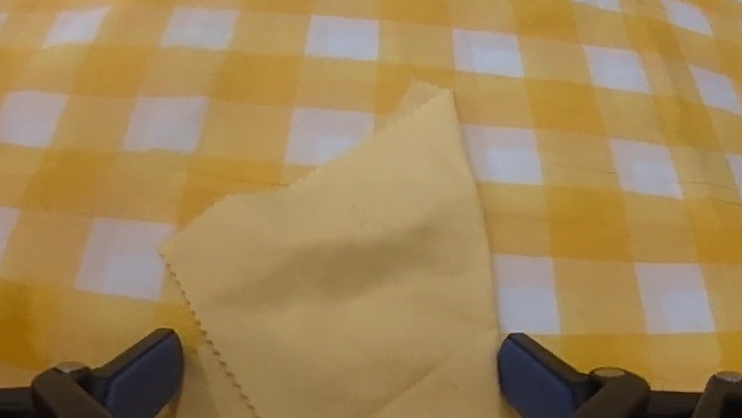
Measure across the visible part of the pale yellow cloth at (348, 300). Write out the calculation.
Real span ~ 8.1 cm
Edge pixels: (191, 315), (495, 288)
Span in the image = sqrt((495 - 191)**2 + (315 - 288)**2) = 305 px
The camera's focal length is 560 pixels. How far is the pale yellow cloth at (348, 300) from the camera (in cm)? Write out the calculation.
Depth = focal length * real span / span in the image = 560 * 8.1 / 305 = 14.9 cm
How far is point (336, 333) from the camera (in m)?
0.137
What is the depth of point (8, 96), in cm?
19.2
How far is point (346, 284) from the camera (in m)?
0.144
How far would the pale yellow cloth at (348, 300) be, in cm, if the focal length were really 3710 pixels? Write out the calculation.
Depth = focal length * real span / span in the image = 3710 * 8.1 / 305 = 98.5 cm
